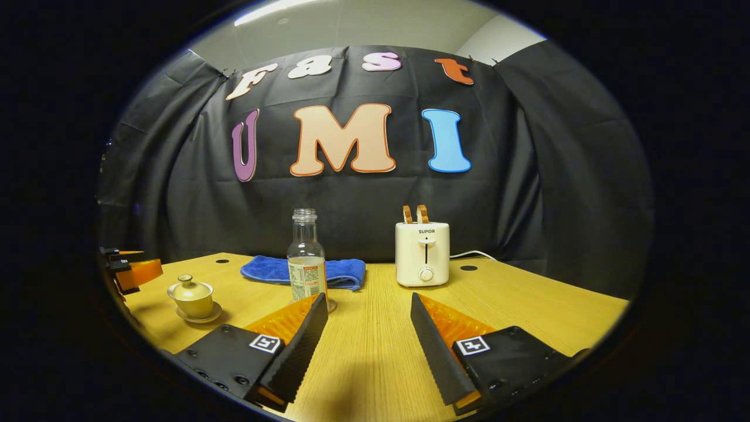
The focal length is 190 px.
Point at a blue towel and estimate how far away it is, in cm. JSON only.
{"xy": [266, 268], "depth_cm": 46.1}
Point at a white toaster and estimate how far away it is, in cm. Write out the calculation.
Pixel: (423, 238)
Opposite edges: (395, 254), (449, 254)
Span in pixels = 449 - 395 = 54 px
Real span ≈ 12.2 cm
Distance from the camera = focal length * real span / span in pixels = 190 * 12.2 / 54 = 42.9 cm
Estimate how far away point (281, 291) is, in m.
0.368
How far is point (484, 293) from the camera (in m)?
0.318
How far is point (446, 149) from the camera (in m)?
0.604
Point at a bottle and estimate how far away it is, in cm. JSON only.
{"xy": [306, 254], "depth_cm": 26.3}
